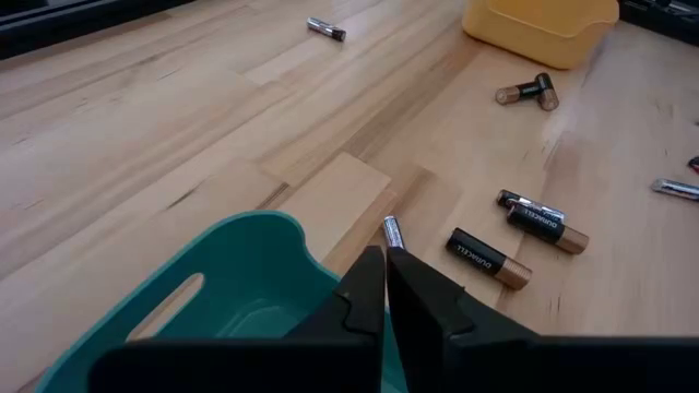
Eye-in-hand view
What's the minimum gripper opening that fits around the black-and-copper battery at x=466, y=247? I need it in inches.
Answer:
Approximately 0.6 in.
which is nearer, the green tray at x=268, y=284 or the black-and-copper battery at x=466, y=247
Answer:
It's the green tray.
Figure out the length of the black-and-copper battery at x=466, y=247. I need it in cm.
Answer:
Roughly 4.8 cm at its longest.
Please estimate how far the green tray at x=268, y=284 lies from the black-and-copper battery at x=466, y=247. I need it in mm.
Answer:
Looks like 115 mm.
